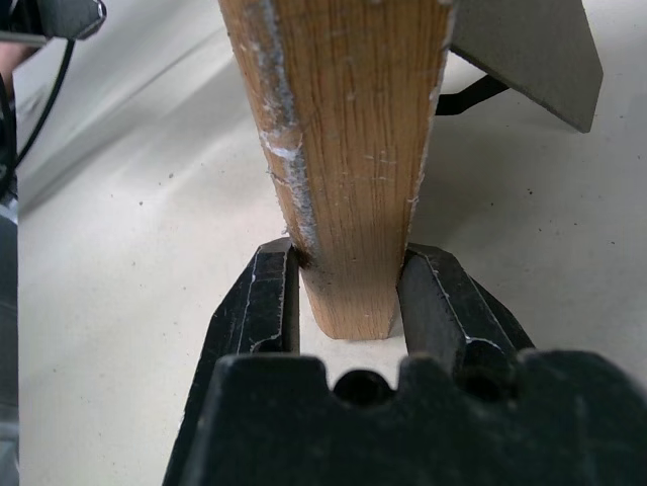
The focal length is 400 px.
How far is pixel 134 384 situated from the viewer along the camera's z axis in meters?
0.174

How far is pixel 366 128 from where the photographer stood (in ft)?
0.203

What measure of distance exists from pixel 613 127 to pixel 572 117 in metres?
0.023

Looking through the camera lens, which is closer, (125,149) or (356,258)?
(356,258)

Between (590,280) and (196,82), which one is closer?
(590,280)

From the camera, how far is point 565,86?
0.128 m

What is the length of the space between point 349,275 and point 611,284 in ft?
0.284

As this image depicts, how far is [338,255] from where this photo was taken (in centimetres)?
8.8

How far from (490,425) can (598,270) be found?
10.2cm

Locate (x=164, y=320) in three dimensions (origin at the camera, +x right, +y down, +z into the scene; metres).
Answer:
(-0.071, 0.036, 0.184)

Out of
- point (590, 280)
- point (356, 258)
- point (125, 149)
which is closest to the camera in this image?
point (356, 258)

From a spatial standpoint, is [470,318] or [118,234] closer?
[470,318]

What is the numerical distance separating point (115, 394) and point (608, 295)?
0.637ft

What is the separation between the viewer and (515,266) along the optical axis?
0.136m

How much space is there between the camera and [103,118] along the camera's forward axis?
0.301 m

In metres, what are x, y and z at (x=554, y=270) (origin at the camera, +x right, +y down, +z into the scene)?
(0.078, 0.009, 0.130)

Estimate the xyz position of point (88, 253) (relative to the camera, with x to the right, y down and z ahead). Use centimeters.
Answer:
(-13.5, 0.6, 23.2)

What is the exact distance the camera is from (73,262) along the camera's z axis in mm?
234

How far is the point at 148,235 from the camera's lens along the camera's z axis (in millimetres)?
218

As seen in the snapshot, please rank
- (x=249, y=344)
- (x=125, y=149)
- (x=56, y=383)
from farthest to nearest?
(x=125, y=149), (x=56, y=383), (x=249, y=344)

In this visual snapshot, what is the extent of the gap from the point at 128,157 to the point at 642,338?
278 mm

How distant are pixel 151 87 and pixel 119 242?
0.134 meters

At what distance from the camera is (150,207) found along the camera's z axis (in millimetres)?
229
